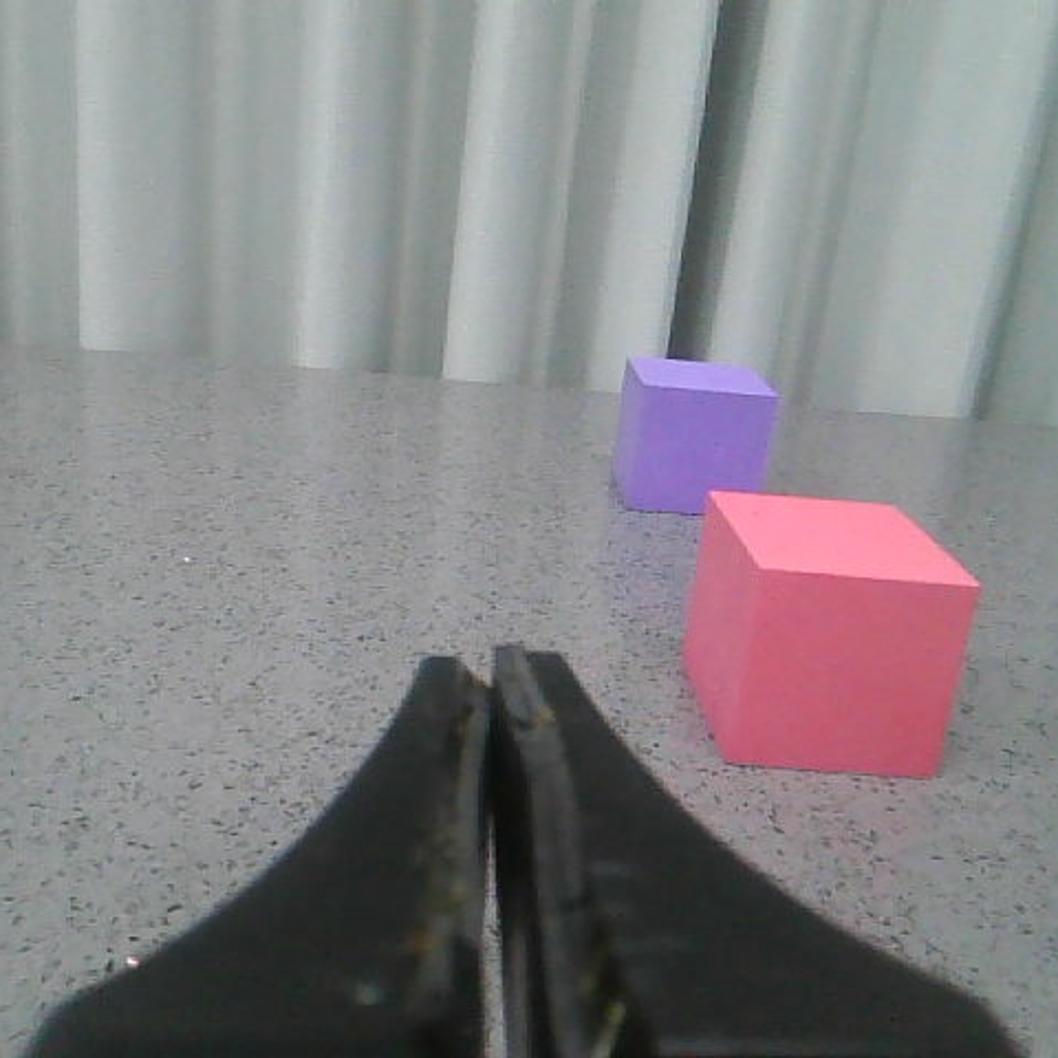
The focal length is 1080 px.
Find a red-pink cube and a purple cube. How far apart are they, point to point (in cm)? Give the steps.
Red-pink cube: at (829, 611), depth: about 28.9 cm
Purple cube: at (697, 419), depth: about 48.3 cm
Gap across the image: about 6.2 cm
Depth gap = 48.3 - 28.9 = 19.4 cm
Distance = sqrt(gap across the image^2 + depth gap^2) = sqrt(6.2^2 + 19.4^2) = 20.4 cm
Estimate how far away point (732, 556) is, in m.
0.310
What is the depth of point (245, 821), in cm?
26.2
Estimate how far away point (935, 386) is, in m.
0.731
